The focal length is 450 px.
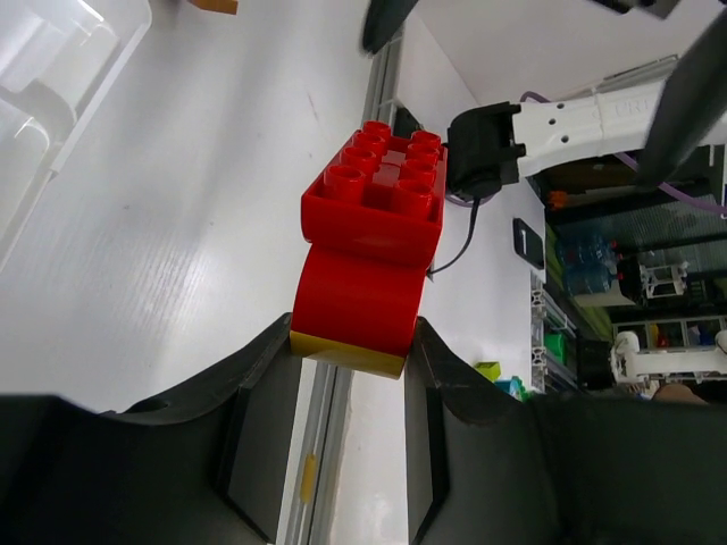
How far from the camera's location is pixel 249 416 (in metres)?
0.088

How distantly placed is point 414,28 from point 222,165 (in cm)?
44.0

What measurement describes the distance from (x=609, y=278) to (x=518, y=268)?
3.859 meters

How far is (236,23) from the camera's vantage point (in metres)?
0.387

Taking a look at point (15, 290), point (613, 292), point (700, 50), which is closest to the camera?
point (700, 50)

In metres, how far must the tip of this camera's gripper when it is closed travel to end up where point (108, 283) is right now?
0.193

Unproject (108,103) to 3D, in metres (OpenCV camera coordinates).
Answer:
(-0.166, -0.112, 0.287)

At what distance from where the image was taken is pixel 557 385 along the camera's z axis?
3.130 ft

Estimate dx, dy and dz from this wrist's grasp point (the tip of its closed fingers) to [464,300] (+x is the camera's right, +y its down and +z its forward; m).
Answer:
(0.153, 0.018, 0.503)

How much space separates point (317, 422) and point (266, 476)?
302mm

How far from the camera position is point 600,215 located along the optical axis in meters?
4.319

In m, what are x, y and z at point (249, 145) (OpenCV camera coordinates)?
(-0.097, -0.111, 0.377)

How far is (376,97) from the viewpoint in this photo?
1.829 ft

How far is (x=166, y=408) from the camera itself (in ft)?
0.233

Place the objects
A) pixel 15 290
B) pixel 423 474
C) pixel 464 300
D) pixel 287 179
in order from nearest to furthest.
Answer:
pixel 423 474, pixel 15 290, pixel 287 179, pixel 464 300

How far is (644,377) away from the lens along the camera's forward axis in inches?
37.95

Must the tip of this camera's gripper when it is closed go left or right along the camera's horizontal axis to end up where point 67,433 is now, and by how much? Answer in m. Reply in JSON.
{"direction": "left", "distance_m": 0.021}

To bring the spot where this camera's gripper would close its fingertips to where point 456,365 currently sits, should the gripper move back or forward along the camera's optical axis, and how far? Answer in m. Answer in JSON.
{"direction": "back", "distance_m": 0.051}

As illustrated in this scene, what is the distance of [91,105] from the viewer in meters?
0.238

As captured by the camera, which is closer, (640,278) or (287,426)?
(287,426)

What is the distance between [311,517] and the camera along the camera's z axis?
37.3cm

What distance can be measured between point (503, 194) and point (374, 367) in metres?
0.812

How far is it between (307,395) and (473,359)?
1.098ft

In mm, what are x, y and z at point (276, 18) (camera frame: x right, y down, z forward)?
(-85, -250, 430)

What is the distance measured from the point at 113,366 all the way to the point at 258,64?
11.26 inches

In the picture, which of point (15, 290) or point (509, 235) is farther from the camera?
point (509, 235)

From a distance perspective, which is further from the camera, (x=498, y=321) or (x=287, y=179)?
(x=498, y=321)
